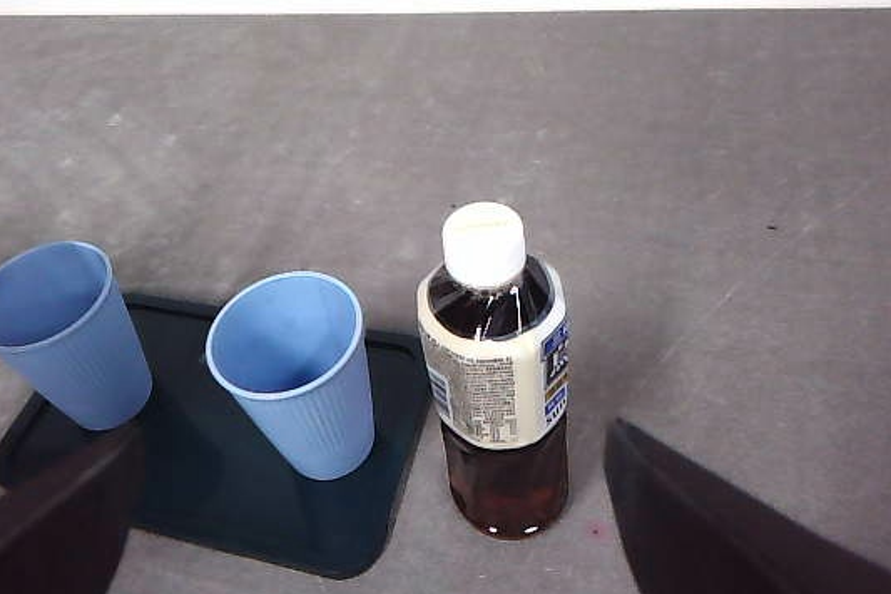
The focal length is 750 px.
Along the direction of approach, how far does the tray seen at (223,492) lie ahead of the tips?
26.6 cm
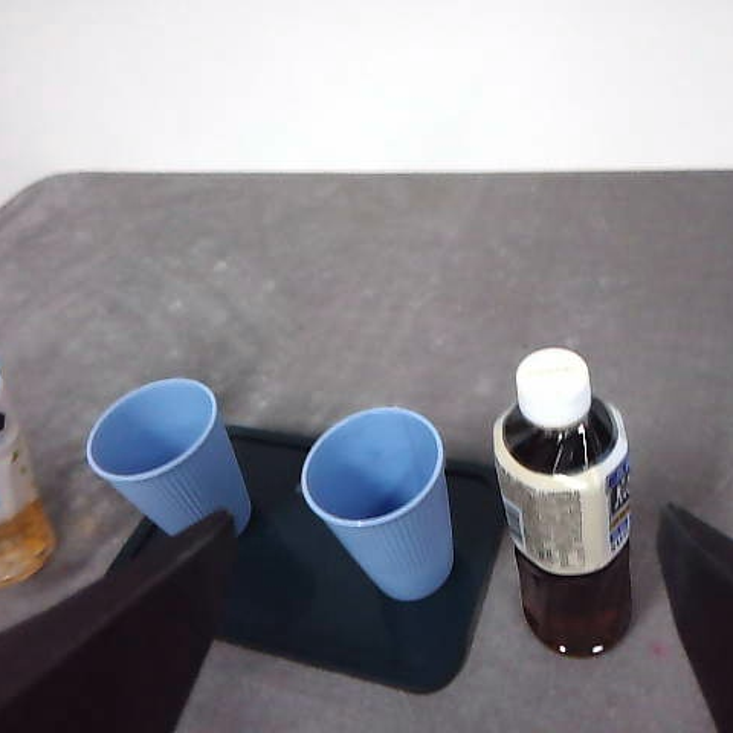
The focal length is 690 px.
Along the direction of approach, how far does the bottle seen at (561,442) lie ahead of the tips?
15.6 cm
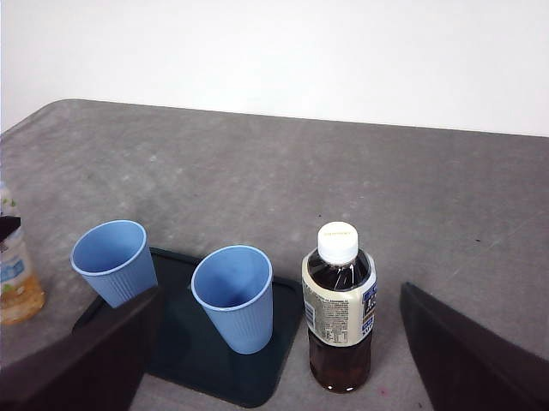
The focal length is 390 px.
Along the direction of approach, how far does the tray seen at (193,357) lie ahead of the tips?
24.7 cm
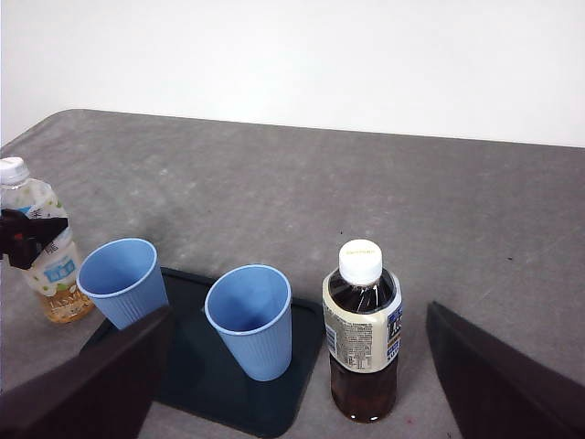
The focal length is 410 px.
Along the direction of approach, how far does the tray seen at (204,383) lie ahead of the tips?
24.7 cm
